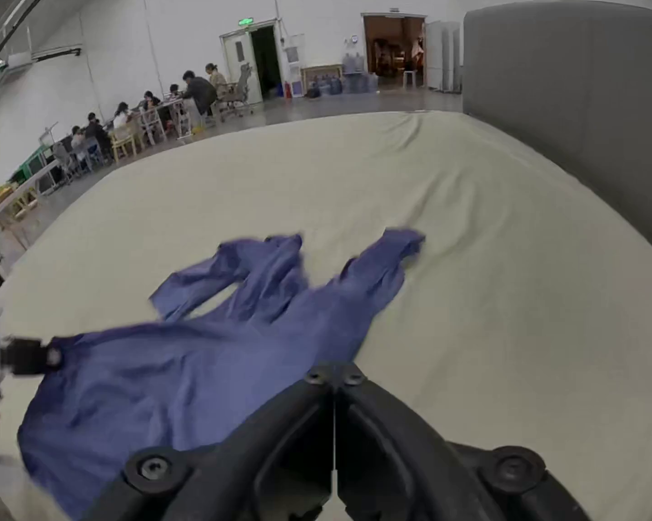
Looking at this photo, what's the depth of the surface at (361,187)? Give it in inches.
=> 19.2 inches from the camera.
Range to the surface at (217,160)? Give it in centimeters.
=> 76.3 centimeters or so.
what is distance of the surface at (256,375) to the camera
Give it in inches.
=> Roughly 9.0 inches.
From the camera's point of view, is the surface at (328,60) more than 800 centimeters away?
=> nope
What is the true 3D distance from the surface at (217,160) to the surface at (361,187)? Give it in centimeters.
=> About 54.1 centimeters, straight-line.
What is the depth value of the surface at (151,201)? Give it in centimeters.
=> 61.2 centimeters, roughly.
